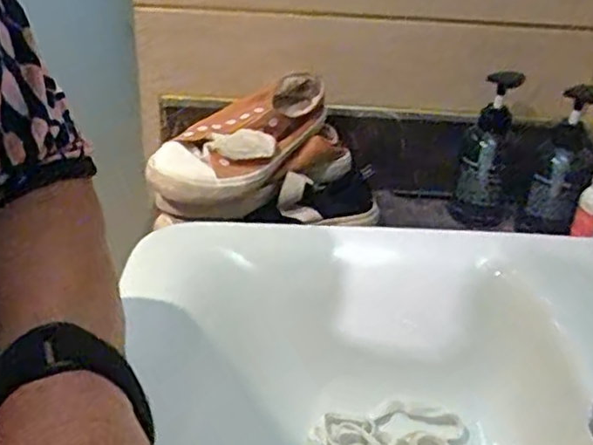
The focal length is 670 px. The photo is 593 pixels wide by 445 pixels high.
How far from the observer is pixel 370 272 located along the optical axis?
0.516 metres

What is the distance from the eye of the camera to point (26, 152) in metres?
0.291

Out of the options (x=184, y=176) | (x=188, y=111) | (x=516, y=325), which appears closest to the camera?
(x=516, y=325)

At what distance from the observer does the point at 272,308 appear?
1.697 ft

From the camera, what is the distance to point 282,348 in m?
0.510

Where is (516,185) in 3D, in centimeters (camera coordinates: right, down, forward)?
(22.6, -3.8, 68.3)

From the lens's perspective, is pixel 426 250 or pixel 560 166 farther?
pixel 560 166

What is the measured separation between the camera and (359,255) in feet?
1.712

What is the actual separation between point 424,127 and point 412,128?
1.6cm

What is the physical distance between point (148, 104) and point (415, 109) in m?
0.298

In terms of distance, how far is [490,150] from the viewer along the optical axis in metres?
0.688

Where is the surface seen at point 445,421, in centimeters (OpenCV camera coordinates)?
(10.8, 14.4, 48.6)

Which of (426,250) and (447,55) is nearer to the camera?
(426,250)

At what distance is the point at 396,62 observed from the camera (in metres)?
0.781

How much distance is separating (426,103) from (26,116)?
0.538 m

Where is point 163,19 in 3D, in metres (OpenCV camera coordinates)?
(-0.147, -0.224, 0.743)

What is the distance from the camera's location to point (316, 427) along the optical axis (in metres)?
0.479

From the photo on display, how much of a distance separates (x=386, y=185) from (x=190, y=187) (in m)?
0.287

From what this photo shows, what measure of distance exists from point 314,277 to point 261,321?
0.176ft

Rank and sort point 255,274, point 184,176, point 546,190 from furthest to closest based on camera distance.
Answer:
1. point 546,190
2. point 184,176
3. point 255,274

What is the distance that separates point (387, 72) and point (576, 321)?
1.214 feet

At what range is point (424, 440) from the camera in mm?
483

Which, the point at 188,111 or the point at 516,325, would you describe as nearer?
the point at 516,325
